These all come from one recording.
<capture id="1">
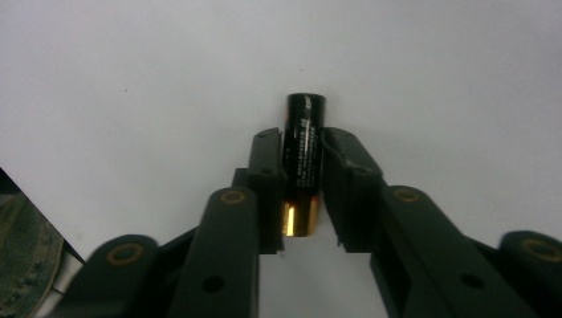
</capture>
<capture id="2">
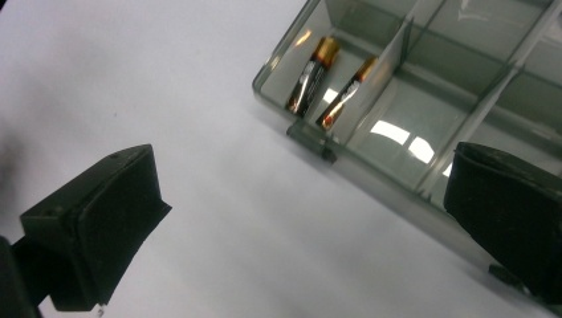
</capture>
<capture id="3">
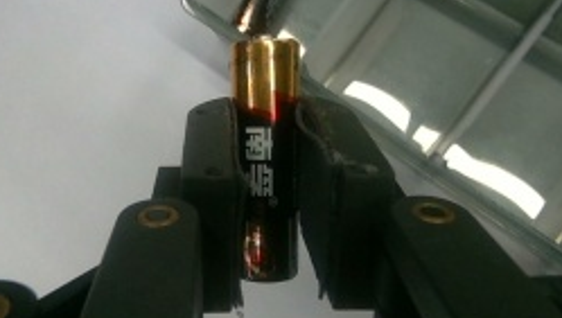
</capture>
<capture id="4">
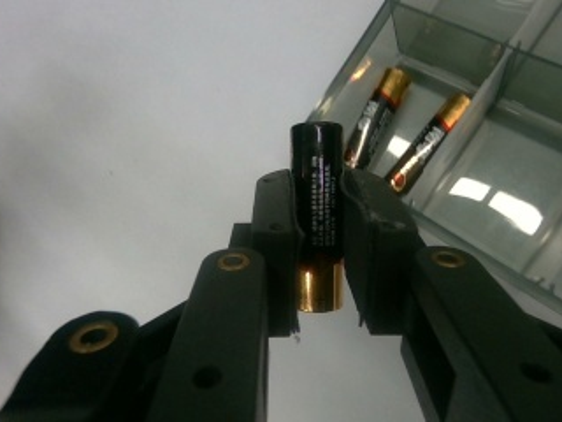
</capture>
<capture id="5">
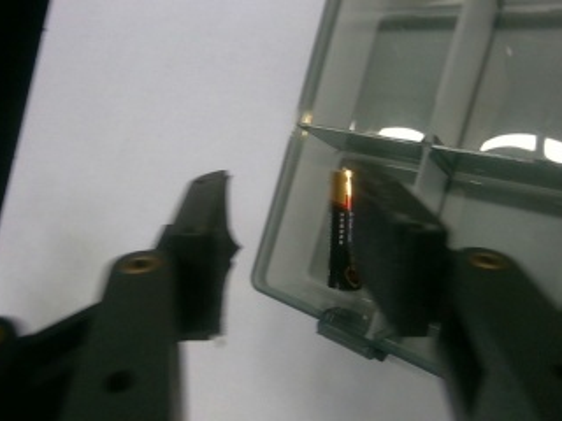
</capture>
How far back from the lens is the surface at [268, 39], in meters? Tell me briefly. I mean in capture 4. Close to 0.211 m.
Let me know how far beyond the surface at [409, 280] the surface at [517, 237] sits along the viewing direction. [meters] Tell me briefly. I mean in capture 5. Estimated 0.059 m.
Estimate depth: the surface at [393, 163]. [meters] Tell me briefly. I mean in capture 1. Around 0.107 m.
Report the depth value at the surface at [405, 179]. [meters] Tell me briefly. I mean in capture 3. Roughly 0.180 m from the viewpoint.
